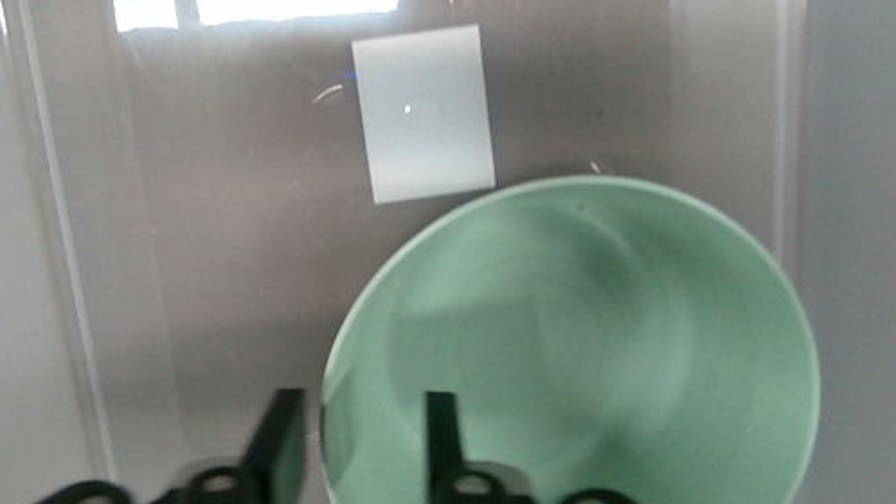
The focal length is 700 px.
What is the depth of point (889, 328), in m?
0.217
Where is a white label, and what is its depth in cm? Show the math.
Location: (429, 110)
Opposite edges: (415, 34), (435, 195)
Size in the image = sqrt((435 - 415)**2 + (195 - 34)**2) = 162 px
Physical size ~ 4.5 cm
Distance = focal length * physical size / size in the image = 700 * 4.5 / 162 = 19.4 cm
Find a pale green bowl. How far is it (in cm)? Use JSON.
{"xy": [600, 368], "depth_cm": 21.4}
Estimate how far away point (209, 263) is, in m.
0.201
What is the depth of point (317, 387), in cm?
21.1
